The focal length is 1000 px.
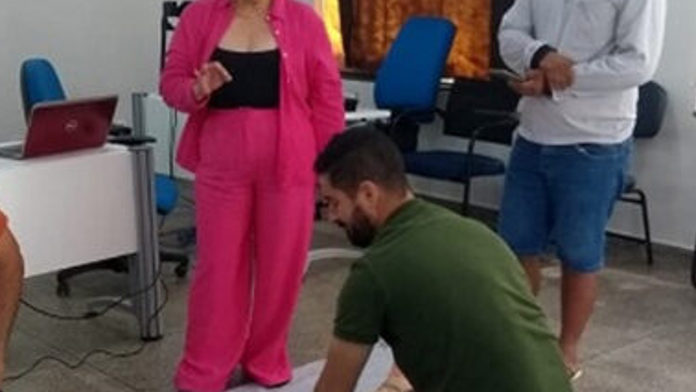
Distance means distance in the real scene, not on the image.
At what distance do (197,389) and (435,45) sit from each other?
2556mm

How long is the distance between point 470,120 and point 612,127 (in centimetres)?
224

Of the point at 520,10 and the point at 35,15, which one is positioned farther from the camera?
the point at 35,15

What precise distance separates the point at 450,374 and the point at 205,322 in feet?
4.29

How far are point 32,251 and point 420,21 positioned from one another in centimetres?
259

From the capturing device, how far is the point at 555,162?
3.04 meters

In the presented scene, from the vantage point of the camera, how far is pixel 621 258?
470cm

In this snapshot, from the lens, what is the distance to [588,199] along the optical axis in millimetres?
3019

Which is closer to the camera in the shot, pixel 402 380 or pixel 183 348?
pixel 402 380

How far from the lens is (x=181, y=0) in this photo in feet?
20.7

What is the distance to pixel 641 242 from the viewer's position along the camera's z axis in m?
4.87

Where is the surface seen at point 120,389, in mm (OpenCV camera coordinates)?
(-741, 630, 3221)

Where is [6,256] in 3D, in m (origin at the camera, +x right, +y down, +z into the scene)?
(-0.83, 0.15, 2.41)

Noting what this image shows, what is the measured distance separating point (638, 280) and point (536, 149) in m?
1.54

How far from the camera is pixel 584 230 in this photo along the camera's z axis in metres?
3.03

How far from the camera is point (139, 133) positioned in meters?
4.09

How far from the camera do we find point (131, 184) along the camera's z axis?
3.54 metres

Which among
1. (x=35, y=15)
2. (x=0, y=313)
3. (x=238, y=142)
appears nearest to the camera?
(x=0, y=313)

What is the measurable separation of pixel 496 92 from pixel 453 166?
630 millimetres

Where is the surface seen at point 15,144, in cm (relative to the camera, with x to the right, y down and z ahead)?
(-118, -18, 355)

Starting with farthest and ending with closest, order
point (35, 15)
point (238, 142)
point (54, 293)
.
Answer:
point (35, 15)
point (54, 293)
point (238, 142)

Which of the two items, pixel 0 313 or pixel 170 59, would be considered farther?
pixel 170 59

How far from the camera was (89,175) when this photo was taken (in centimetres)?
340
